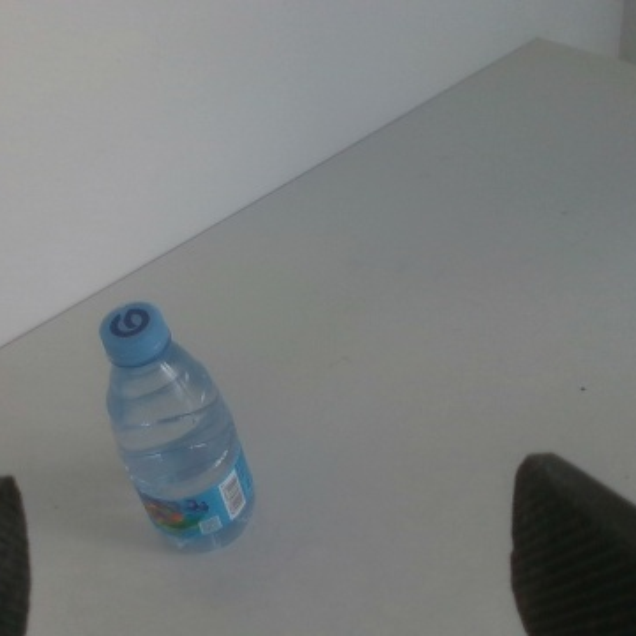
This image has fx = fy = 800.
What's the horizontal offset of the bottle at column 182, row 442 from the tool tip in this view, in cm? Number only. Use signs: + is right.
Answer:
-4.0
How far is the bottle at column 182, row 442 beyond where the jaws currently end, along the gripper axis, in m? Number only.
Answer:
0.265
